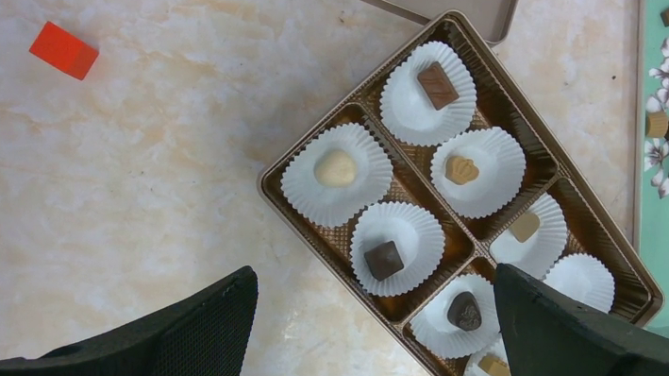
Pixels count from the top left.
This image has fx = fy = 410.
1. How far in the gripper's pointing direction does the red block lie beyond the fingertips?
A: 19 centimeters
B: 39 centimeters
A
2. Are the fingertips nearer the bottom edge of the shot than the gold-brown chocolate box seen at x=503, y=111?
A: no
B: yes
B
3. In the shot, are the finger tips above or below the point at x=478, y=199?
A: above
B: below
B
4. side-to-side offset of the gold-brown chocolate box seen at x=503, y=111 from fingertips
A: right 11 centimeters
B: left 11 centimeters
A
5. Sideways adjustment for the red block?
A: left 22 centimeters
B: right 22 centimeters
A
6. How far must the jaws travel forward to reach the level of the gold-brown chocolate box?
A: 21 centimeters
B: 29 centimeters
A
